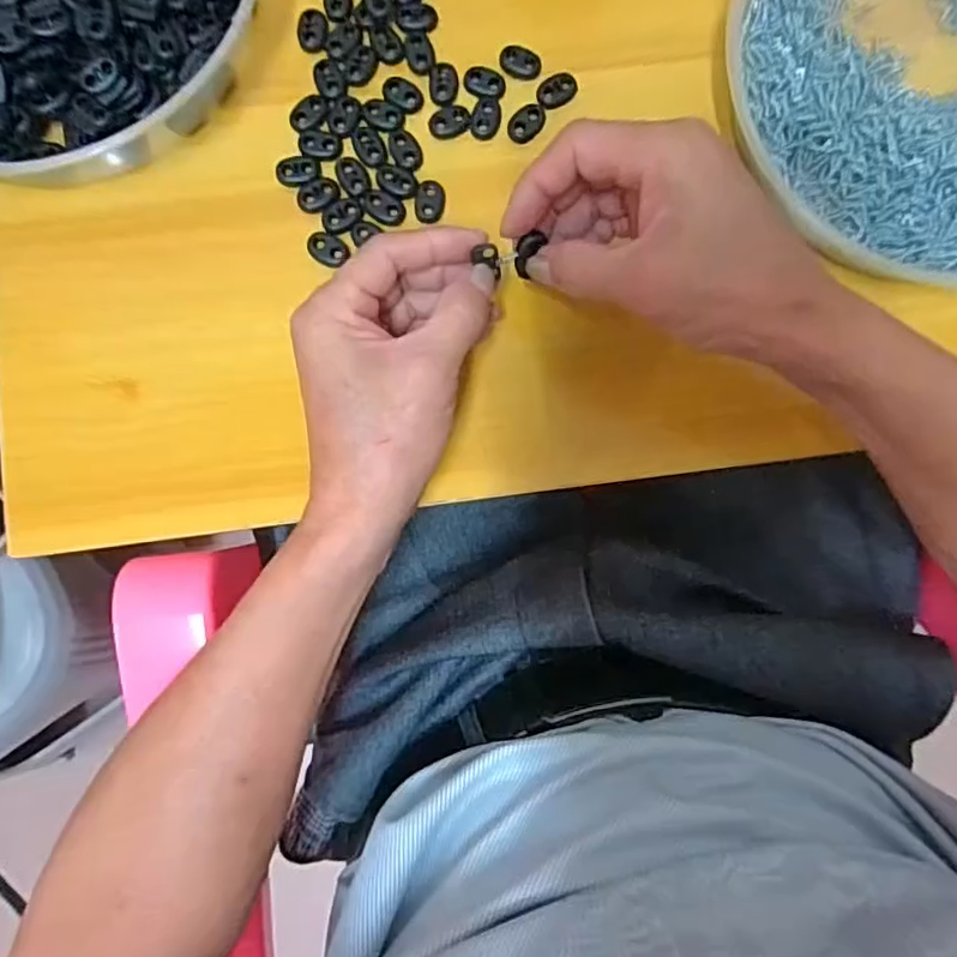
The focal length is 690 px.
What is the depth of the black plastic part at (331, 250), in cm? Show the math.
Edge pixels: (307, 251), (350, 251)
True size ≈ 2.2 cm
Size in pixels = 350 - 307 = 43 px
Distance from the camera = focal length · true size / size in pixels = 690 · 2.2 / 43 = 35.3 cm
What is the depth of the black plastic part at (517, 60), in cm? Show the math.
Edge pixels: (498, 62), (541, 62)
True size ≈ 2.2 cm
Size in pixels = 541 - 498 = 43 px
Distance from the camera = focal length · true size / size in pixels = 690 · 2.2 / 43 = 35.3 cm
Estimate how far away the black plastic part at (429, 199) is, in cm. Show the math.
Edge pixels: (429, 180), (429, 224)
True size ≈ 2.3 cm
Size in pixels = 224 - 180 = 44 px
Distance from the camera = focal length · true size / size in pixels = 690 · 2.3 / 44 = 36.1 cm
